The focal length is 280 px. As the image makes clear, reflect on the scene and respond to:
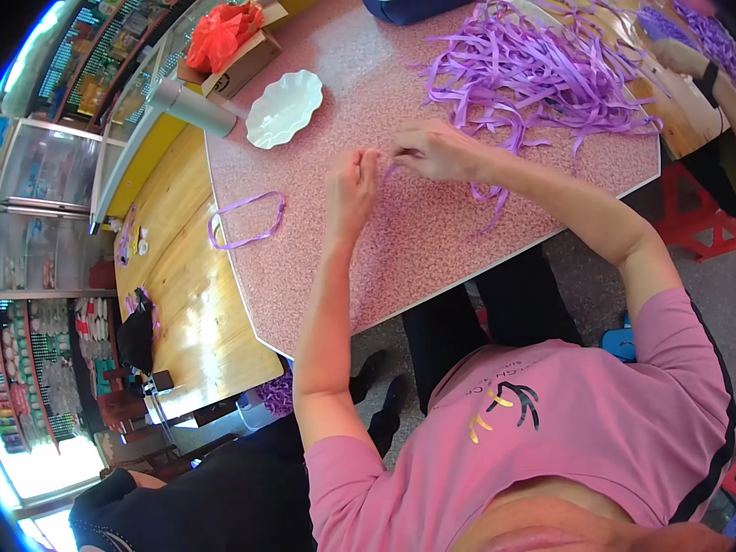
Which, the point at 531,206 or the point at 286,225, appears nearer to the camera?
the point at 531,206

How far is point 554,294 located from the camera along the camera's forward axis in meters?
0.450

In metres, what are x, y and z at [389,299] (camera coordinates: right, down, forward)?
(0.032, 0.034, 0.411)

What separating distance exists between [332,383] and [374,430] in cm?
72.6

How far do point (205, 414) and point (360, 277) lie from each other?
1325 millimetres

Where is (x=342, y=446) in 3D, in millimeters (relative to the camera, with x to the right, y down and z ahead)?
(-30, 178, 256)

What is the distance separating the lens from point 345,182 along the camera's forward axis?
1.117 ft

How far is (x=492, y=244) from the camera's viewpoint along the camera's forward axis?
1.181 ft

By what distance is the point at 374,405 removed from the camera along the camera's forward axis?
119.3 centimetres

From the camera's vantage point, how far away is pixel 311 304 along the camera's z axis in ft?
1.190

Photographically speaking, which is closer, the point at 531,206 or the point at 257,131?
the point at 531,206

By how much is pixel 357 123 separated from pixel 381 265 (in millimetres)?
253

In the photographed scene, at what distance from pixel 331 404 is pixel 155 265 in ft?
2.584

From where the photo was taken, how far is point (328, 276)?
35.1 centimetres

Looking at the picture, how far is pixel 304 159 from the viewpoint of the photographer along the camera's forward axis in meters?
0.475

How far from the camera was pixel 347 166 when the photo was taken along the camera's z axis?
1.116ft

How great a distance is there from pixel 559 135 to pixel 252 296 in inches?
23.74

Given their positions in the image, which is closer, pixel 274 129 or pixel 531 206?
pixel 531 206

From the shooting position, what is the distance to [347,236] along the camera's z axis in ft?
1.138

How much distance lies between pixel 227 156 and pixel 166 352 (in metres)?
0.610

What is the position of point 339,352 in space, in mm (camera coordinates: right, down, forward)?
(-38, 100, 361)
